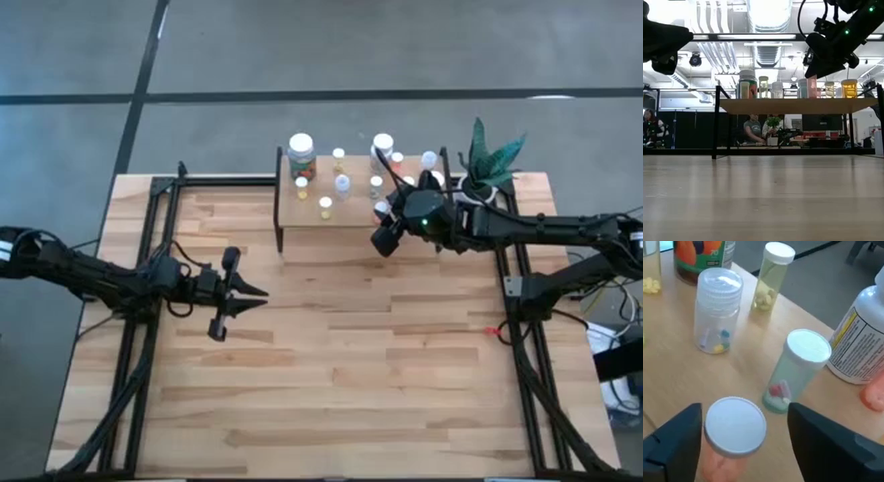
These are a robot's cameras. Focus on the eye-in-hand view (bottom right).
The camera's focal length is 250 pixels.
(1) Find the offset of the orange bottle seen at (731, 440) from the fingertip point, expressed in the gripper frame. Answer in inches.
Solution: 0.4 inches to the left, then 0.1 inches down, then 0.6 inches back
